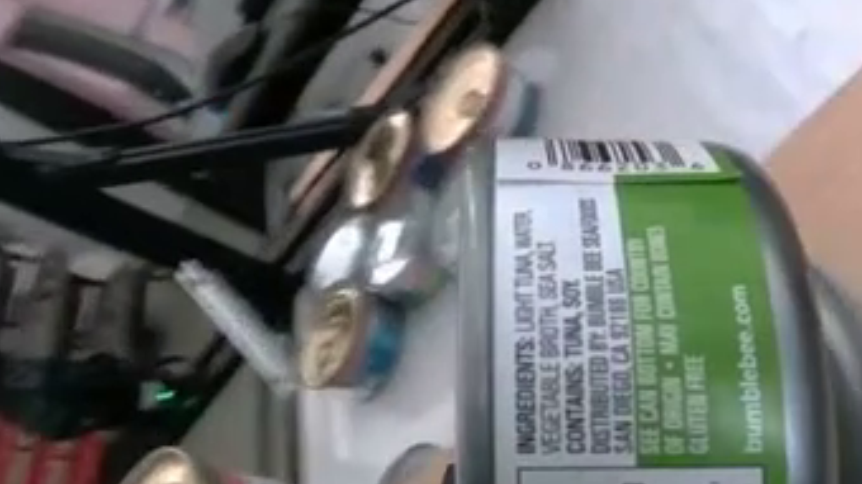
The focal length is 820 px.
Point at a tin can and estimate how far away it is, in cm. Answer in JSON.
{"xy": [356, 325], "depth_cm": 59.7}
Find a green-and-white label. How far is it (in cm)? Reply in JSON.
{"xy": [637, 361], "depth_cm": 7.4}
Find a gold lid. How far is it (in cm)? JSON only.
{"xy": [384, 153], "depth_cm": 67.2}
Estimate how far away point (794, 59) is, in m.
0.43
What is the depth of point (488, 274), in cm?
7.7
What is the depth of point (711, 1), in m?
0.49
